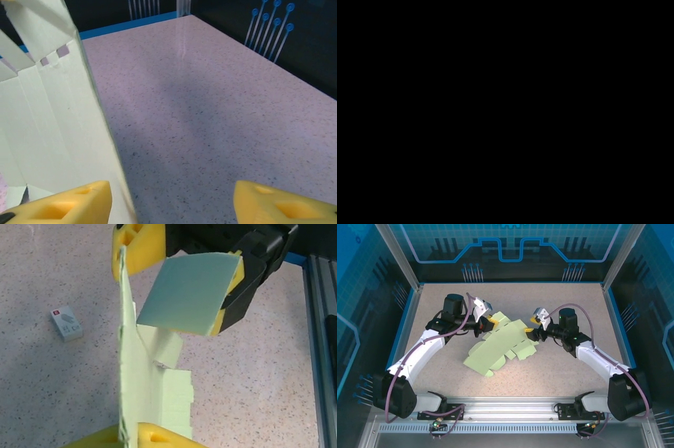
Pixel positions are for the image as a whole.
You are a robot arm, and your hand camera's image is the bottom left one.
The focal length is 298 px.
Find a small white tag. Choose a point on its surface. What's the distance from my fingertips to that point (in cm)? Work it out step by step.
Where the fingertips would meet: pixel (133, 440), depth ≈ 9.3 cm
Small white tag: pixel (66, 323), depth ≈ 43.3 cm
Ahead = object depth − fingertip depth = 43.3 − 9.3 = 34.0 cm
Right of the fingertips ≈ -9.3 cm
Down from the fingertips ≈ -4.5 cm
Straight-line distance = √(ahead² + right² + down²) = √(34.0² + (-9.3)² + (-4.5)²) = 35.5 cm
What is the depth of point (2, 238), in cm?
57.4
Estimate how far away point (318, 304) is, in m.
0.557
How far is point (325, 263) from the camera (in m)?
0.662
